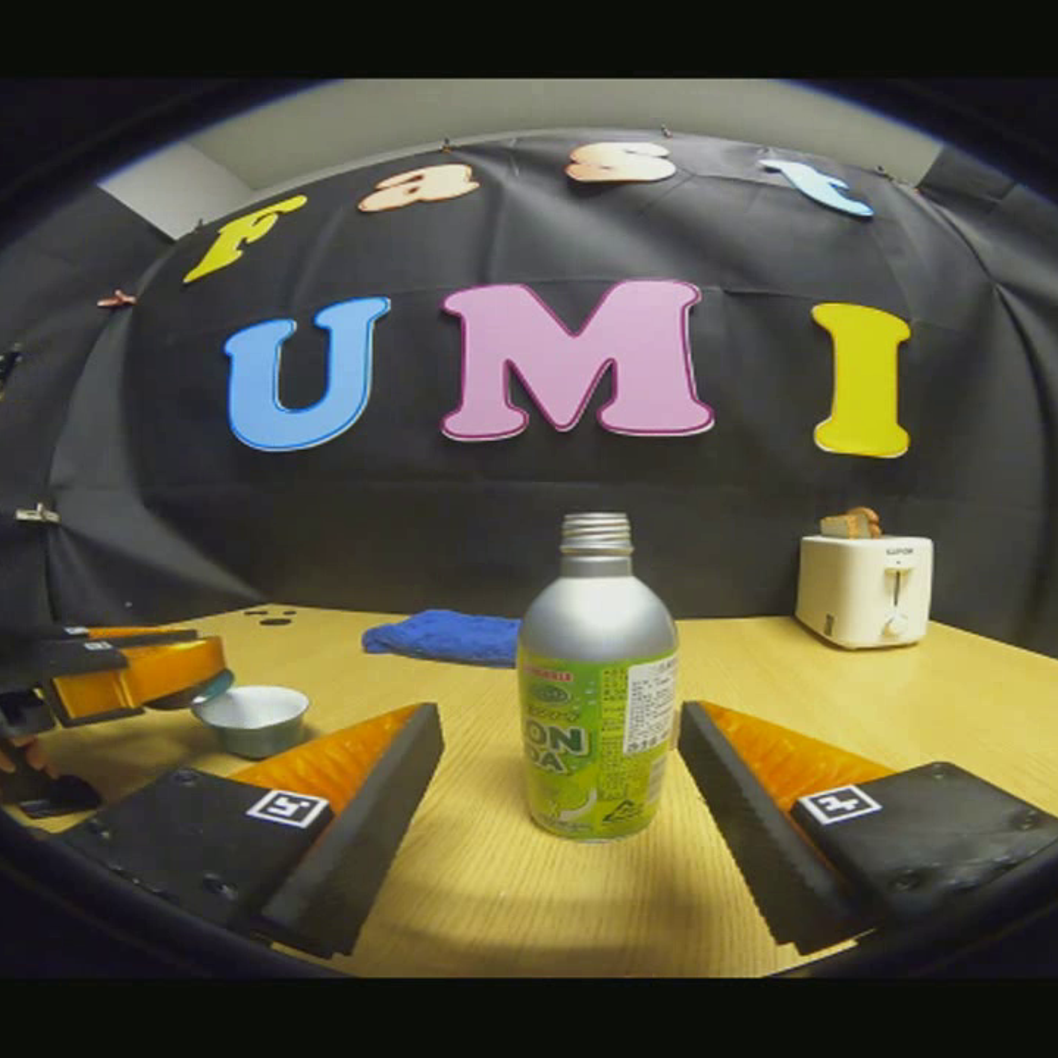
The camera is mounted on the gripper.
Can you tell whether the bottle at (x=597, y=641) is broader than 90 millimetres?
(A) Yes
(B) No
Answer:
B
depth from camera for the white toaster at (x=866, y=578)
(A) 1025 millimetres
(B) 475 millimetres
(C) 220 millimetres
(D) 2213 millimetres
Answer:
B
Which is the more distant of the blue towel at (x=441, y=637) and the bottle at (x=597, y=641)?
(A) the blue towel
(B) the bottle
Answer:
A
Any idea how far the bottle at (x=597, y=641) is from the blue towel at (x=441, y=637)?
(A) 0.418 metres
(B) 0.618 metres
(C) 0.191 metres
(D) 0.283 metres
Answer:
A
